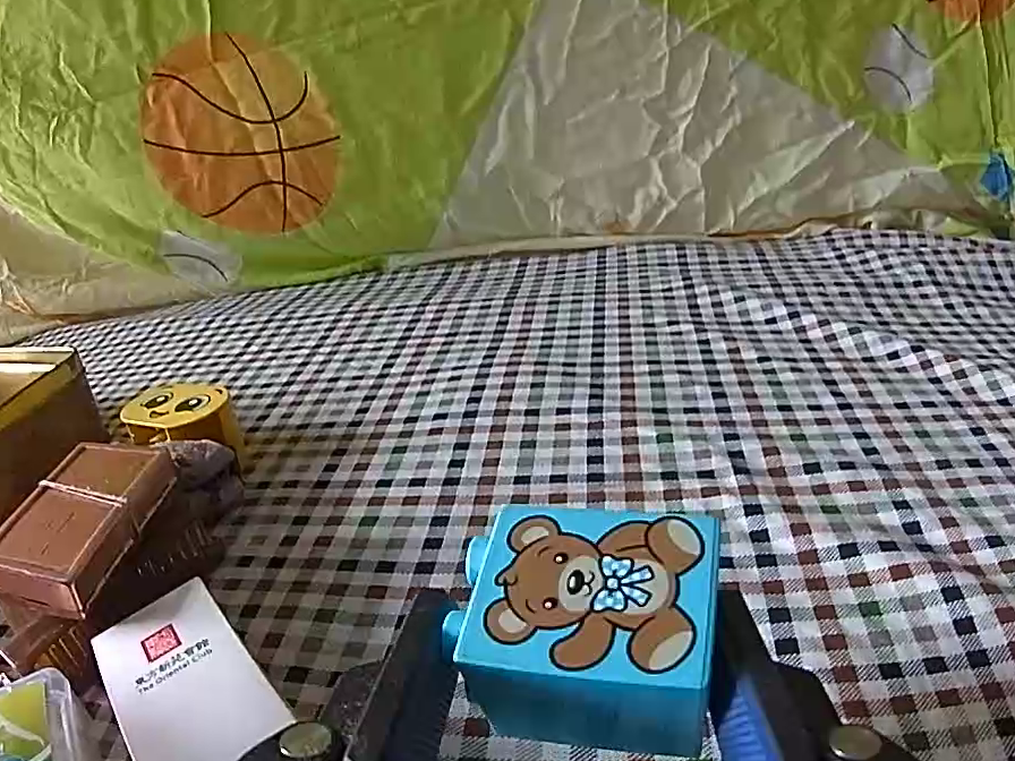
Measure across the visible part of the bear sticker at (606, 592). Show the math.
True size ~ 2.6 cm
Endpoints: (504, 590), (677, 595)
Size in the image = sqrt((677 - 504)**2 + (595 - 590)**2) = 173 px
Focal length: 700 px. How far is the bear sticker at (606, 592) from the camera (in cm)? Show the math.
Distance from the camera = focal length * true size / size in the image = 700 * 2.6 / 173 = 10.5 cm
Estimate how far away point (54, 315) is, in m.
0.488
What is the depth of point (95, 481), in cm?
19.0
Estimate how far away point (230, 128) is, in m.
0.414
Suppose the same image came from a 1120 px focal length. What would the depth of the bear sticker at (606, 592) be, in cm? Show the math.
Distance from the camera = focal length * true size / size in the image = 1120 * 2.6 / 173 = 16.8 cm
